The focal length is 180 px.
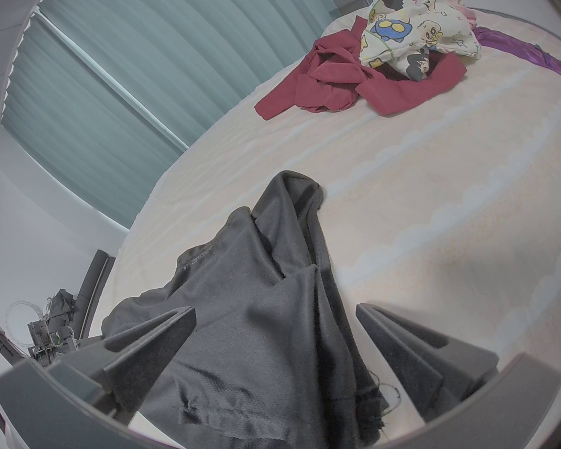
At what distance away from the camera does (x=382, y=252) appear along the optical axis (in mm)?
107

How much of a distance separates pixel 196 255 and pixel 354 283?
0.548ft

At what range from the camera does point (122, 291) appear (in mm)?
389

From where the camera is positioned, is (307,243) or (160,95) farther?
(160,95)

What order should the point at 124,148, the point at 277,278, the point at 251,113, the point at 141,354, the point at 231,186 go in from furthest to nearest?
the point at 124,148 → the point at 251,113 → the point at 231,186 → the point at 277,278 → the point at 141,354

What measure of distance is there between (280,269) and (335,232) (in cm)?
5.0

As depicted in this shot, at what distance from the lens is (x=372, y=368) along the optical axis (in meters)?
0.075

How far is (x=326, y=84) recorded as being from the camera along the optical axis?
0.217 m

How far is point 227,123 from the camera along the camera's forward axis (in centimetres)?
71.0

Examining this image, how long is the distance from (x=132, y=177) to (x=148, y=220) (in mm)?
1462

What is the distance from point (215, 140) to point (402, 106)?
0.665 metres

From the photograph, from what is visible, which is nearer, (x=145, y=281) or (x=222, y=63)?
(x=145, y=281)

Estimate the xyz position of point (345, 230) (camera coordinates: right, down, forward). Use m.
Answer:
(0.050, 0.005, 0.132)

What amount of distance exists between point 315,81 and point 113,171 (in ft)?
7.201

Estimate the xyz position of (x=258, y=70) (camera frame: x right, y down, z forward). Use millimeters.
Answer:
(-153, -1174, 1080)

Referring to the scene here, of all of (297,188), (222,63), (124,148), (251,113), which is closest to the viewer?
(297,188)

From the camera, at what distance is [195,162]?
0.617m

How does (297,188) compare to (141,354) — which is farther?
(297,188)

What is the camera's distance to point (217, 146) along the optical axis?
0.542 metres

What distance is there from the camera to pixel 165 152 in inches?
55.93

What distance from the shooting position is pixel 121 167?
1.388 meters

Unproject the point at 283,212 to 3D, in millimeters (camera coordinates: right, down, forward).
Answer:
(2, -9, 136)

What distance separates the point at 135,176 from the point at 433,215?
7.315 ft
